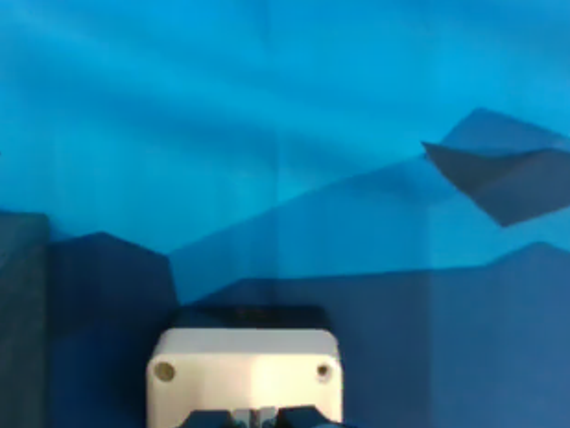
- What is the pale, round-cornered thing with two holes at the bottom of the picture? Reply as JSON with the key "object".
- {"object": "part of the robot's gripper"}
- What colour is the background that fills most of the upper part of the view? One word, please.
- Blue
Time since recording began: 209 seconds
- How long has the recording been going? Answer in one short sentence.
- The recording has been going for 209 seconds.
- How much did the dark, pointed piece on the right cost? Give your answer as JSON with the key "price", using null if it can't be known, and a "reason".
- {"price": null, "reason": "The photo doesn't show what it cost."}
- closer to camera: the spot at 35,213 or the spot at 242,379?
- The spot at 242,379
